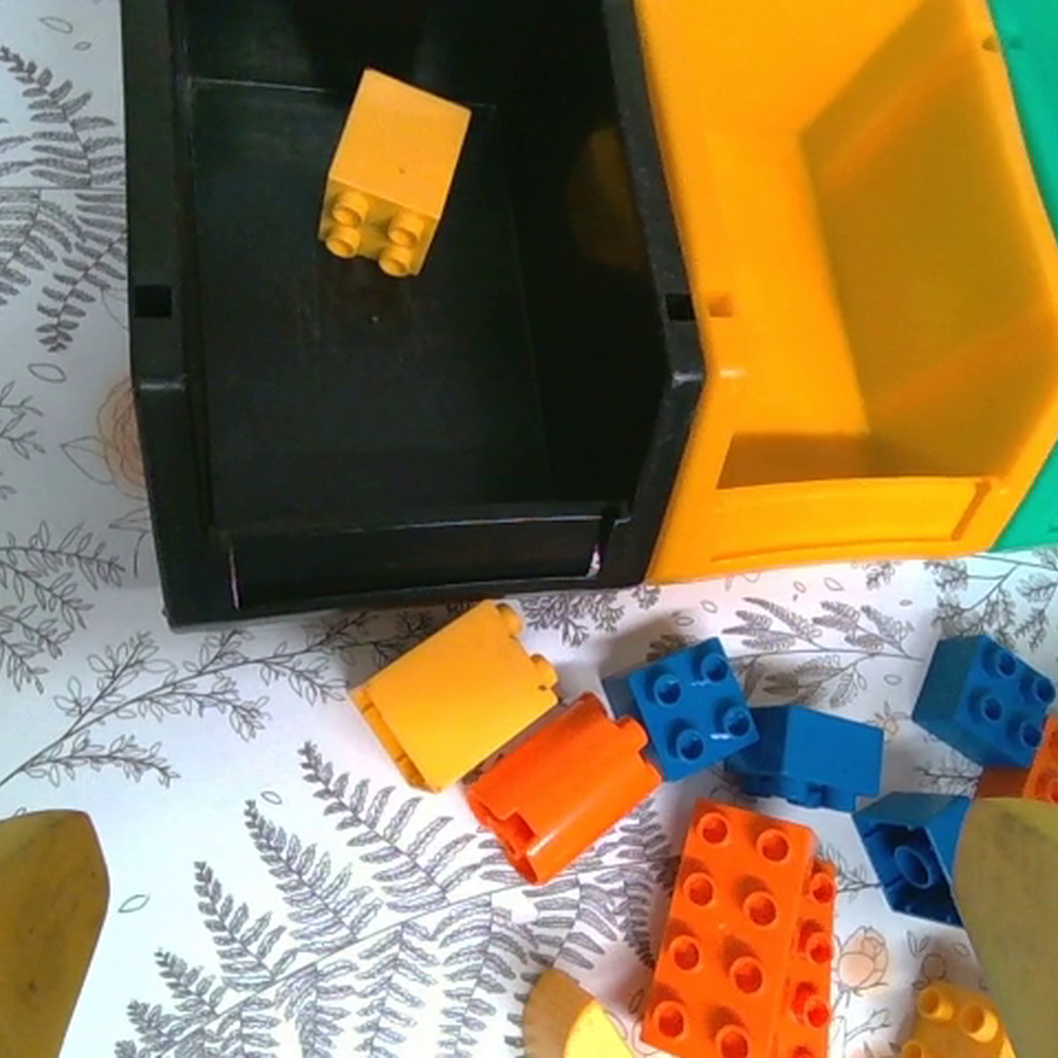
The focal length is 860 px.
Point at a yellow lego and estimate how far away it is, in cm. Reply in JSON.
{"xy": [393, 170], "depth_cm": 23.3}
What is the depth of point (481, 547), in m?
0.21
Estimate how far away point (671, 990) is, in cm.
22.0
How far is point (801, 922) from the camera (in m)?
0.24
